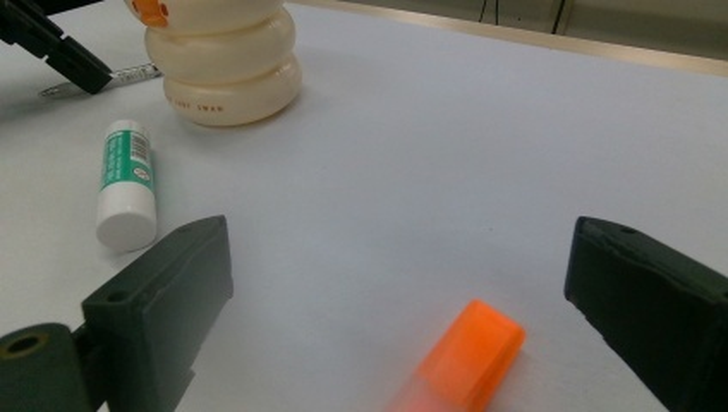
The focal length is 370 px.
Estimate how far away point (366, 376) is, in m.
0.14
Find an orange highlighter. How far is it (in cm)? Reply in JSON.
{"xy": [467, 352], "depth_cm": 13.0}
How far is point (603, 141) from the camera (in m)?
0.24
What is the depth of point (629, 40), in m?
1.20
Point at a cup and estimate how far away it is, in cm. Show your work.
Position in the image: (225, 69)
Edge pixels: (151, 63), (297, 63)
Apparent size = 297 - 151 = 146 px
Physical size ≈ 9.7 cm
Depth = focal length · physical size / apparent size = 370 · 9.7 / 146 = 24.6 cm
